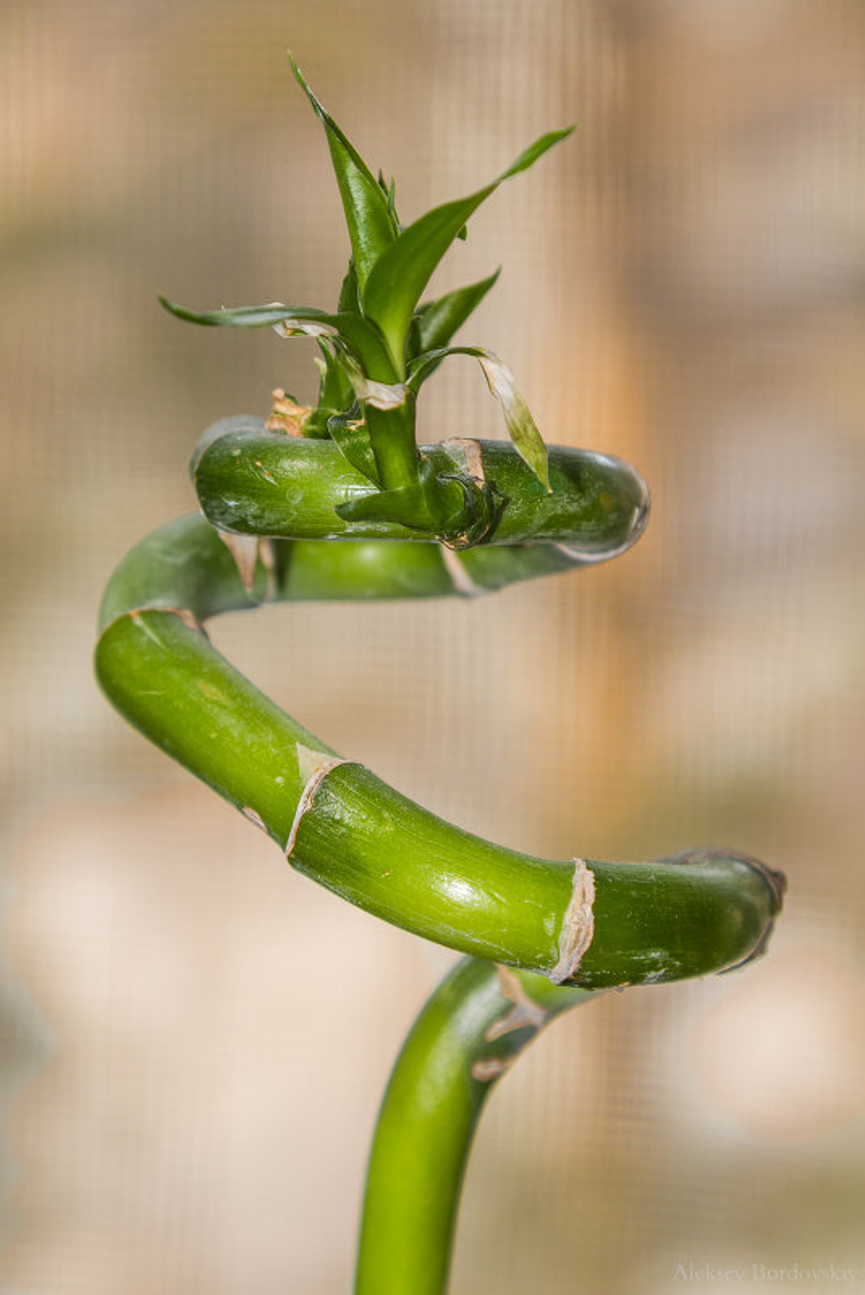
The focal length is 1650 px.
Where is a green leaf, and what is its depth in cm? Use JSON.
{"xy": [426, 253], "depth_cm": 14.0}
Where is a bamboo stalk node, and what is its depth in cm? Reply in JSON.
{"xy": [576, 923], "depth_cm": 15.1}
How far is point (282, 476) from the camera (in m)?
0.150
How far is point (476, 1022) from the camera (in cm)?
17.9
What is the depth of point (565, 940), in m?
0.151
